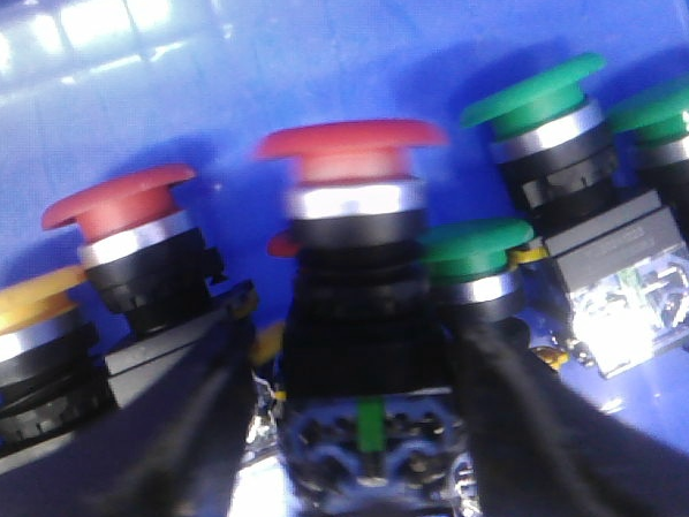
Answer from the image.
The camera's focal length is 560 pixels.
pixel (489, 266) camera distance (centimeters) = 14.0
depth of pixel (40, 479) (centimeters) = 6.8
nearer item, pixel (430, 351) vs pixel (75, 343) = pixel (430, 351)
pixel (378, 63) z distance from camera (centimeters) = 16.2
